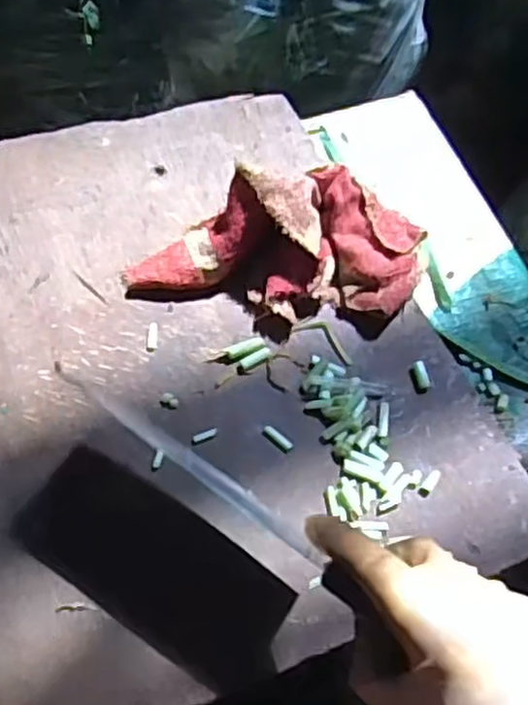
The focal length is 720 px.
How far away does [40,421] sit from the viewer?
1.516ft

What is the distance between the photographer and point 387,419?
48.4 centimetres

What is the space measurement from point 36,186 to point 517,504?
41.5 cm

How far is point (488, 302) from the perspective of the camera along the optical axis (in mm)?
561

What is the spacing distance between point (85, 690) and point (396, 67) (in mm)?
741

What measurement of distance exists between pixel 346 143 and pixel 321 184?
0.12 m

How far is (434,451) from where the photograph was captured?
0.48 meters

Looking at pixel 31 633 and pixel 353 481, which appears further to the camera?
pixel 353 481

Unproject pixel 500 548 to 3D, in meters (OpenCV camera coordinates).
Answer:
(0.146, 0.123, 0.447)

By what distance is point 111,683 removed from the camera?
38.3 cm

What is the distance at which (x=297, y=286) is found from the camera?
0.51 m

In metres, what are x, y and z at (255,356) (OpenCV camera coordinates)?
(-0.007, 0.005, 0.497)

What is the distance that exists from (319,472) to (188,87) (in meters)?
0.47

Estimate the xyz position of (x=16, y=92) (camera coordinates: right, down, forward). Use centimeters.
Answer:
(-25.6, -26.2, 76.7)

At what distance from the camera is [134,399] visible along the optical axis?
47.5 cm

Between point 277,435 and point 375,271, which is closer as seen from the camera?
point 277,435

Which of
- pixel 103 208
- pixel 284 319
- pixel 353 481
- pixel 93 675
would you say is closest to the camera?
pixel 93 675

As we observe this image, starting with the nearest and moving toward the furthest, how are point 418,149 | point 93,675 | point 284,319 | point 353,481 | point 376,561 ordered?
1. point 376,561
2. point 93,675
3. point 353,481
4. point 284,319
5. point 418,149

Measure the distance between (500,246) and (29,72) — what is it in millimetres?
486

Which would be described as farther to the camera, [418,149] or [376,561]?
[418,149]

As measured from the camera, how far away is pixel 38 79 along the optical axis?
0.75 meters

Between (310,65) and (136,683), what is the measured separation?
2.102 feet

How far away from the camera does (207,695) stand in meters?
0.38
